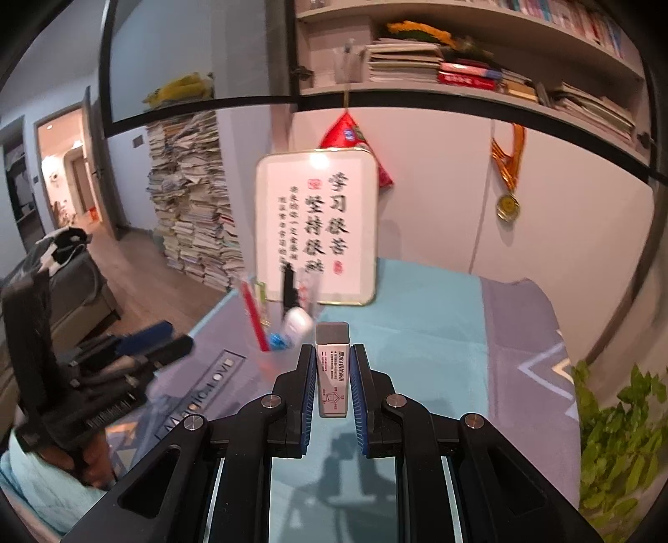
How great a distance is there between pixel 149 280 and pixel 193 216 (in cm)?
73.9

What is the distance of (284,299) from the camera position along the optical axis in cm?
26.3

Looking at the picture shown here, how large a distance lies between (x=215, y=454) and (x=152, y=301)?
5.293 feet

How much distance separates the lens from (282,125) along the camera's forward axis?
0.605 meters

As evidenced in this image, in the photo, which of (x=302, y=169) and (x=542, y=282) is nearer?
(x=302, y=169)

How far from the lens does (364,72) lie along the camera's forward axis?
0.512 meters

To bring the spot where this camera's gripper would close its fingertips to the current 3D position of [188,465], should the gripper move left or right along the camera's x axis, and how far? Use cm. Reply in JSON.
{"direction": "left", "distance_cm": 3.8}

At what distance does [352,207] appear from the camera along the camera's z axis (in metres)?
0.372

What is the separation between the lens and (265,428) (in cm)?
6.7

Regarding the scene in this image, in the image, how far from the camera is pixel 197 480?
4.6 cm

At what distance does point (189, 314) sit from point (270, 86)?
1112mm

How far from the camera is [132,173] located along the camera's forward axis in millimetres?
1799

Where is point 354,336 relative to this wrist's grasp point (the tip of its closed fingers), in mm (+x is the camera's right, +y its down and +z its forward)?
(29, 34, 221)

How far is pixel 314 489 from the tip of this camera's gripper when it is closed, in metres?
0.166

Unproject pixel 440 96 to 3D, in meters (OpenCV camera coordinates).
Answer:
(0.250, -0.435, 0.434)

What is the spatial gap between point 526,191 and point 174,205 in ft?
5.083

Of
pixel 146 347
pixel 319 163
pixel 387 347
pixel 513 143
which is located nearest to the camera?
pixel 146 347

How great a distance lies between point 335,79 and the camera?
52.7cm

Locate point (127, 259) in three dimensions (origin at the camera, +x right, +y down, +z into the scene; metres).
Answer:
(-1.861, -0.235, 1.782)

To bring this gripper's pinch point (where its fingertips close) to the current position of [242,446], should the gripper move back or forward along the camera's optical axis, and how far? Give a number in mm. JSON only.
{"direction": "back", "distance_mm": 72}

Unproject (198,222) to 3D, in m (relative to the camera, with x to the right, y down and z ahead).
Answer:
(-0.670, -0.313, 1.137)

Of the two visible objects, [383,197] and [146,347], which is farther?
[383,197]

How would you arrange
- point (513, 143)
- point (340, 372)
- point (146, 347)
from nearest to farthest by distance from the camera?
1. point (340, 372)
2. point (146, 347)
3. point (513, 143)

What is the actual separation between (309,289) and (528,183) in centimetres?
55.9

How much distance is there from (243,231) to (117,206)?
2940 mm

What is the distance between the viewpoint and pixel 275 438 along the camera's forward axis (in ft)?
0.217

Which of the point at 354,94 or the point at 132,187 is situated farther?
the point at 132,187
